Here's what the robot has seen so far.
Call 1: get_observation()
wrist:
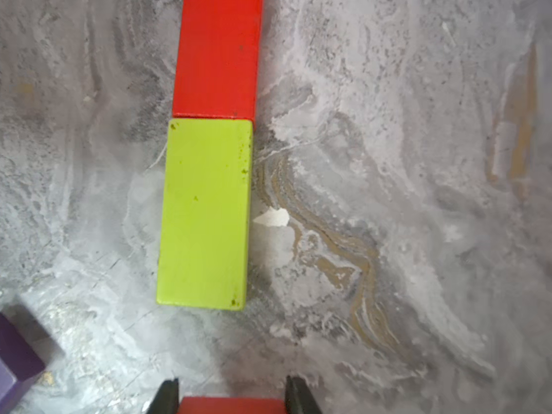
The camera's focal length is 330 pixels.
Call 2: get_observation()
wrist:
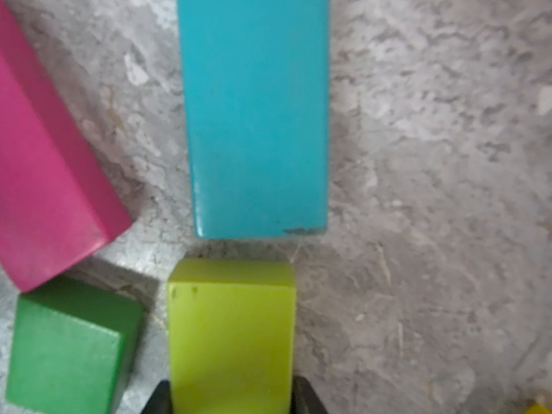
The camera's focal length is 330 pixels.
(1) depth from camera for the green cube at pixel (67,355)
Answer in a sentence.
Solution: The depth of the green cube at pixel (67,355) is 78 mm.
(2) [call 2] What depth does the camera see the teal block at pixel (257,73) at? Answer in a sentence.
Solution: The distance from the camera to the teal block at pixel (257,73) is 66 mm.
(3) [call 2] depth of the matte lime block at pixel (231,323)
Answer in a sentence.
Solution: The scene depth at the matte lime block at pixel (231,323) is 74 mm.
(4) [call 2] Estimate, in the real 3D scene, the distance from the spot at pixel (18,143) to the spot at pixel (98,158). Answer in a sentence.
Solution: Between the spot at pixel (18,143) and the spot at pixel (98,158), the distance is 19 mm.
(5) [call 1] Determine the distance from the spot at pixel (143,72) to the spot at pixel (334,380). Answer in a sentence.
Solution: The segment joining the spot at pixel (143,72) and the spot at pixel (334,380) has a length of 132 mm.
